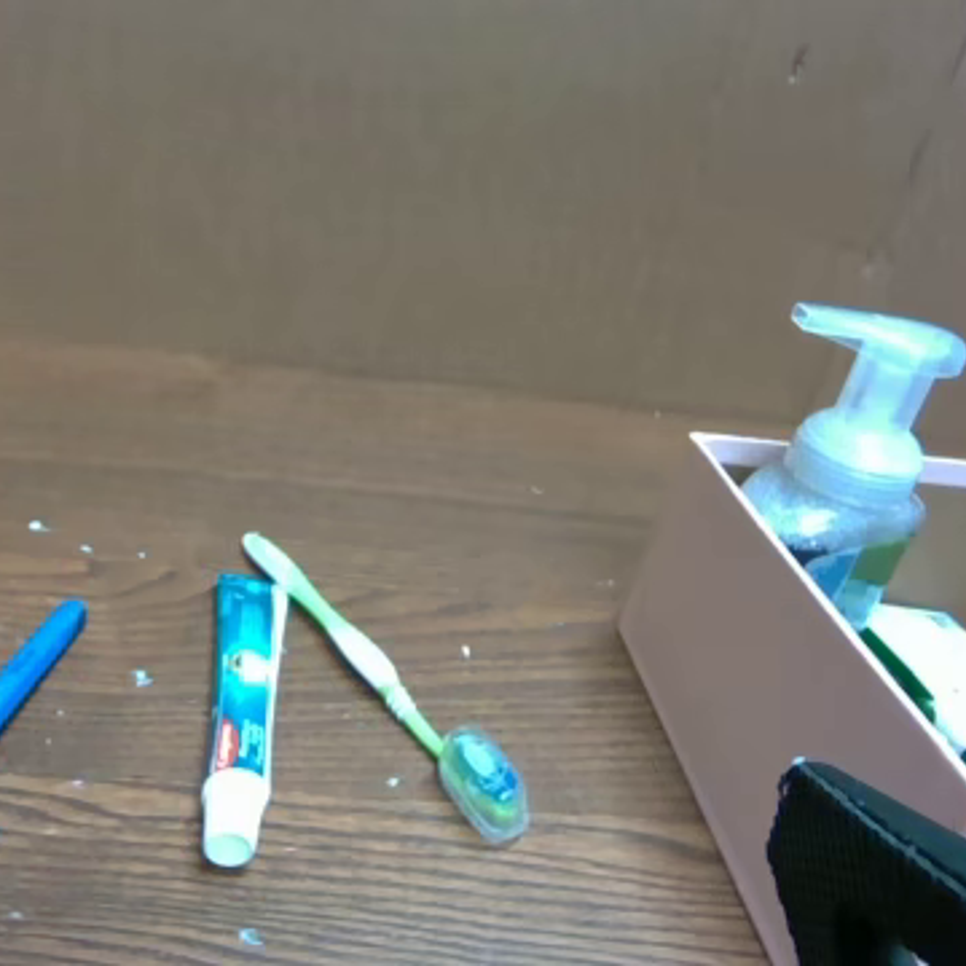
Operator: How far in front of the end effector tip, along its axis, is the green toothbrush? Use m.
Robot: Approx. 0.151 m.
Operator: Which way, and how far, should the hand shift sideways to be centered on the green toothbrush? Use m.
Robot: 0.042 m right.
